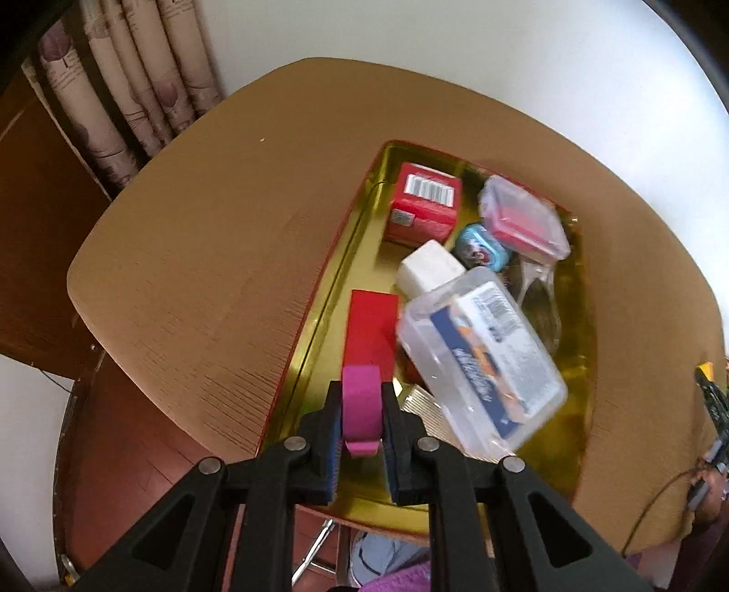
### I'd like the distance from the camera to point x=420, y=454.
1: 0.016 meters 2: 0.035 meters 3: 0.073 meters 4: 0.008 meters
3

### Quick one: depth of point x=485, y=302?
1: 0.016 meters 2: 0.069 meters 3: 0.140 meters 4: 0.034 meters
3

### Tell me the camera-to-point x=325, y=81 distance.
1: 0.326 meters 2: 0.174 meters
1

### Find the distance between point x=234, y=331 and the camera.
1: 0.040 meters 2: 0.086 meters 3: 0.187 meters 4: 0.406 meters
3

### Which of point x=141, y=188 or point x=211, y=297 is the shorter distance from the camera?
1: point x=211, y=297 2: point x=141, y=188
1

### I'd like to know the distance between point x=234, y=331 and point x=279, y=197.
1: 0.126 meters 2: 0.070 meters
1

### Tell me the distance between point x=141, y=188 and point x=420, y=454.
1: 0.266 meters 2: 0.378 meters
2

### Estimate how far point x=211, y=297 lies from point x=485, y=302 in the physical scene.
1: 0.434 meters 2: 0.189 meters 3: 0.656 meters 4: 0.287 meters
2

